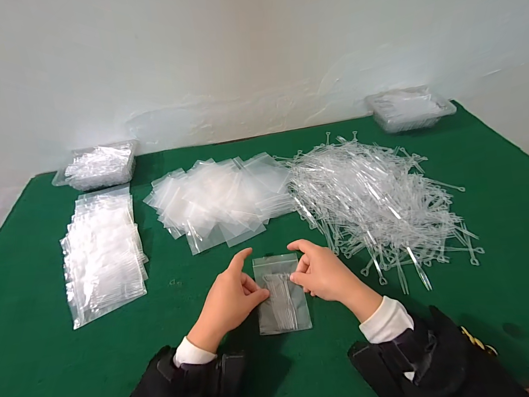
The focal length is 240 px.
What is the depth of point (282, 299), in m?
0.389
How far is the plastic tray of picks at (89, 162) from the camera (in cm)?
60.9
